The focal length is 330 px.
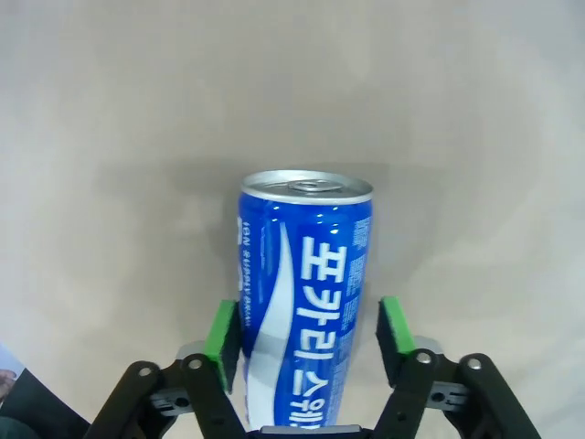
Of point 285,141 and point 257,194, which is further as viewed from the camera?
point 285,141

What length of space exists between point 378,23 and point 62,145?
17.7cm

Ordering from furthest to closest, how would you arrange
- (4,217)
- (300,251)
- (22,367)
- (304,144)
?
(22,367)
(4,217)
(304,144)
(300,251)

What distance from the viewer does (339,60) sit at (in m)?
0.13

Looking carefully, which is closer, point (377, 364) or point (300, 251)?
point (300, 251)

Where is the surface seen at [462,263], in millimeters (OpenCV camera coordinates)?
(91, 20, 160)

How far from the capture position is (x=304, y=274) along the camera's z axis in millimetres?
111

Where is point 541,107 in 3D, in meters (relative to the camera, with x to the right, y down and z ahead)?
(0.130, -0.062, 0.129)

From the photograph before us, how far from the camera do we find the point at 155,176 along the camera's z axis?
15.6 cm

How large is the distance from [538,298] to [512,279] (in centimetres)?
3.2

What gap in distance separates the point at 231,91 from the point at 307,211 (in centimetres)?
7.4

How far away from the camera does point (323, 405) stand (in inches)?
5.11

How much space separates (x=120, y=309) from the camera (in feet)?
0.61

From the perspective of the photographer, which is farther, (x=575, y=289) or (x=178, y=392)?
(x=575, y=289)

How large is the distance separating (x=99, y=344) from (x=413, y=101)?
0.807 ft

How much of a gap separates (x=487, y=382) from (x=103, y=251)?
0.20m

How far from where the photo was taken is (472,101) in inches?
5.25

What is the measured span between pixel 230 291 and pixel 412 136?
4.77 inches

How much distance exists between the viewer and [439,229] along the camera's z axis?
0.15m

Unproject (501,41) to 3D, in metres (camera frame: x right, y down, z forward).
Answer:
(0.103, -0.091, 0.121)

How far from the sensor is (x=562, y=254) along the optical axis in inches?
6.07

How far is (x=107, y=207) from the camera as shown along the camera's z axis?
0.16 meters

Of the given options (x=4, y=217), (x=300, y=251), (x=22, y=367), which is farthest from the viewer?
(x=22, y=367)
